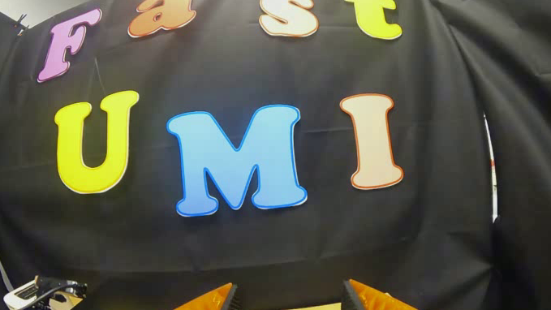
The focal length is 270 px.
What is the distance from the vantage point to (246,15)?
0.656m

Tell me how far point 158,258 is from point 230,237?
0.215m

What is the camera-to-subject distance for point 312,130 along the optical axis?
0.638 m

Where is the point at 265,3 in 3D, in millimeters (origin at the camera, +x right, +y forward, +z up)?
(-33, 664, 525)

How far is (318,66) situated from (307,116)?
0.163 meters

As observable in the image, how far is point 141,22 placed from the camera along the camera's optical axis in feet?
2.071

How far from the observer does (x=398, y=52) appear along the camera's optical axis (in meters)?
0.671

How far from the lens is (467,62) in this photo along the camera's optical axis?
0.585 metres

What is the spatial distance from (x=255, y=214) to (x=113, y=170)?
405mm

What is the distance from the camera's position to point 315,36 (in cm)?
66.2

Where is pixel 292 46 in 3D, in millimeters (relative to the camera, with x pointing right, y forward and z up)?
(44, 655, 338)

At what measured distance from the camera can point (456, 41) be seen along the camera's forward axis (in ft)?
1.979

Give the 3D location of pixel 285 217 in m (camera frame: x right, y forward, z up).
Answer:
(0.024, 0.618, -0.174)

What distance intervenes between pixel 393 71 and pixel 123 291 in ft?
3.544

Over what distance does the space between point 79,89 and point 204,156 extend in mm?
485

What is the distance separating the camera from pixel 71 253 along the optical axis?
553mm

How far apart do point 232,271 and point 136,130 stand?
487mm

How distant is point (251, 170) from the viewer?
2.037ft
